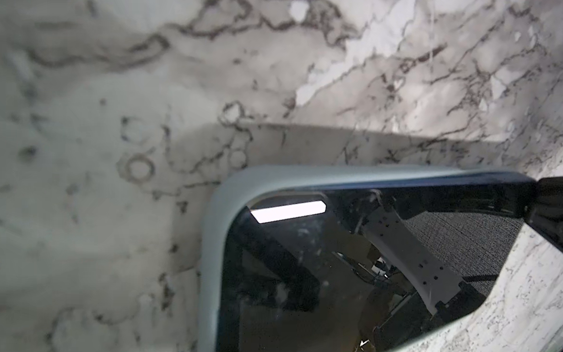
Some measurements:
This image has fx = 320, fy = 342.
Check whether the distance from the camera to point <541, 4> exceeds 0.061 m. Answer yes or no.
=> Yes
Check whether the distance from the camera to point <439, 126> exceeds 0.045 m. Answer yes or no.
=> Yes
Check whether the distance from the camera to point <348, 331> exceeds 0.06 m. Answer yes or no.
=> Yes
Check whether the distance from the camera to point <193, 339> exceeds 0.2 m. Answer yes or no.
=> No
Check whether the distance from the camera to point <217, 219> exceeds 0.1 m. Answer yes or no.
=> No
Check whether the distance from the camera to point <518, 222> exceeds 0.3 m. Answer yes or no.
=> No
